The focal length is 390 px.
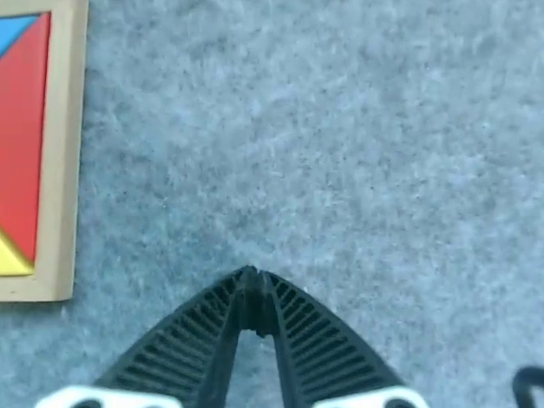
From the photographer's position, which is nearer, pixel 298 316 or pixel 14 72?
pixel 298 316

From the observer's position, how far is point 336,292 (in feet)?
0.44

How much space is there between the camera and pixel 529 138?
0.430ft

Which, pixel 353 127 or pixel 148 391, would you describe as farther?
pixel 353 127

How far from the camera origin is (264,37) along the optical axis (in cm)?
14.8

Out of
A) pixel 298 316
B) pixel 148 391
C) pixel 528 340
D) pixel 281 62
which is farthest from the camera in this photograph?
pixel 281 62

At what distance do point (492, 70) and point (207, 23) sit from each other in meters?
0.11

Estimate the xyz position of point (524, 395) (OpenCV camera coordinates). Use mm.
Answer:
(80, 60, 121)

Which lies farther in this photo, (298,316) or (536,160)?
(536,160)

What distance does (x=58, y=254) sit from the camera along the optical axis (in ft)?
0.46

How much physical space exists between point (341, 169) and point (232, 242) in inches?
1.84

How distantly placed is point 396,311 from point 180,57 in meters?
0.12

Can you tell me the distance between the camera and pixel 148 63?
0.503 feet

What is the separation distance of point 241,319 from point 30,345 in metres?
0.09

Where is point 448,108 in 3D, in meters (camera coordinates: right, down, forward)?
(0.062, -0.033, 0.136)

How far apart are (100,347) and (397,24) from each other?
0.16 metres

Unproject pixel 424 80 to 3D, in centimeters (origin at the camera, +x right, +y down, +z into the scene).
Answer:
(5.4, -4.4, 13.8)

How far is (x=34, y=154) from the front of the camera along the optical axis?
0.14 m

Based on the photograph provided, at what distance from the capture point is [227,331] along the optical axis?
10.2 centimetres

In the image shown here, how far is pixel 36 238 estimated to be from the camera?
141 mm

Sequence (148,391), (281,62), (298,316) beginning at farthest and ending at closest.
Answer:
(281,62) > (298,316) > (148,391)

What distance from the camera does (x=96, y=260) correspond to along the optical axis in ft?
0.48

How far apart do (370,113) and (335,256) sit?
0.05 metres
